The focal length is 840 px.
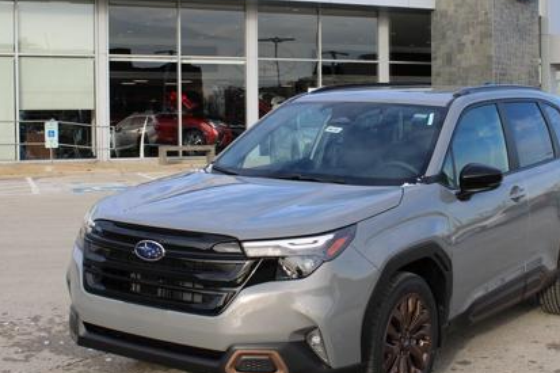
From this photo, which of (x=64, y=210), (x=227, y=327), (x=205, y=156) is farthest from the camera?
(x=205, y=156)

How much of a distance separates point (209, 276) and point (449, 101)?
2.14 m

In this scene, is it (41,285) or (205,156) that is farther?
(205,156)

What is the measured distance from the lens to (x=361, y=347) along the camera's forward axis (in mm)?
4068

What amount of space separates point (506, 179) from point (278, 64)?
19.6 metres

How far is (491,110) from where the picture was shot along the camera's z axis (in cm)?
561

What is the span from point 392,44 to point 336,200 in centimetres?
2260

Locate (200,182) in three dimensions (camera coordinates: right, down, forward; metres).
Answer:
(-0.47, -0.02, 4.98)

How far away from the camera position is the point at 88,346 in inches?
175

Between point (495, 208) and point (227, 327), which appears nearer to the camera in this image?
point (227, 327)

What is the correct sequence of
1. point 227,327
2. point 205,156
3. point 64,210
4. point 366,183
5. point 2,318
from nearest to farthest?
point 227,327, point 366,183, point 2,318, point 64,210, point 205,156

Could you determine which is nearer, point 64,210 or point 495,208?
point 495,208

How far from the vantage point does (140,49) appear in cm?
2282

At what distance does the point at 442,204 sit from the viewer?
467 cm

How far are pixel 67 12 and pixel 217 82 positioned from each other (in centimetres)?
447

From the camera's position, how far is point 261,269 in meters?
3.94

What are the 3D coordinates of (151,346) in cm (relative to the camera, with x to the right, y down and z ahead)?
(-63, 78, 416)

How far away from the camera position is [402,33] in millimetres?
26205

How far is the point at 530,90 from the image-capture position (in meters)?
6.41

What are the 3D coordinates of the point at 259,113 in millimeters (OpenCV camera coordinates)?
(-590, -2138, 24380)

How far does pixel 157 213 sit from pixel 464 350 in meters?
2.46

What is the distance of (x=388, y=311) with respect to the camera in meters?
4.20

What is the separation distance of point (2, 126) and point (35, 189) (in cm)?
601
